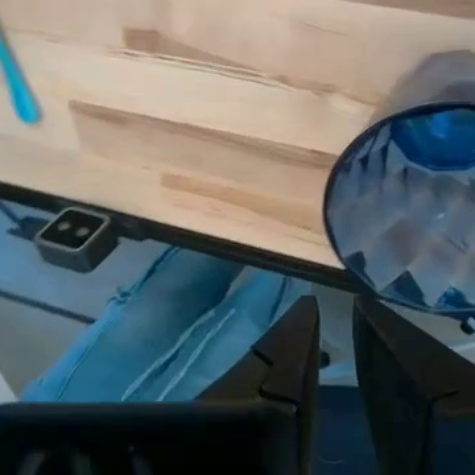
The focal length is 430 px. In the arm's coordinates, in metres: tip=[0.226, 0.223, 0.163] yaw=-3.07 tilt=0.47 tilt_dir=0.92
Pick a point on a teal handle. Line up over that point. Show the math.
Teal handle: pixel (24, 103)
Where the gripper would land: (417, 80)
Gap right in the picture ≈ -0.286 m
Gap up in the picture ≈ -0.047 m
Picture right, in the arm's axes = (cos(yaw), sin(yaw)) = (cos(-3.07), sin(-3.07)) = (-0.997, -0.072)
Picture up, in the arm's axes = (-sin(yaw), cos(yaw)) = (0.072, -0.997)
Move = gap right * picture right + gap up * picture up = -0.286 * (-0.997, -0.072) + (-0.047) * (0.072, -0.997) = (0.282, 0.067) m
New position = tip + move = (0.226, 0.223) + (0.282, 0.067) = (0.508, 0.290) m
Length of the move = sqrt(0.282^2 + 0.067^2) = 0.290 m
Lined up to begin with (within 0.02 m)? 0.290 >= 0.02, so no
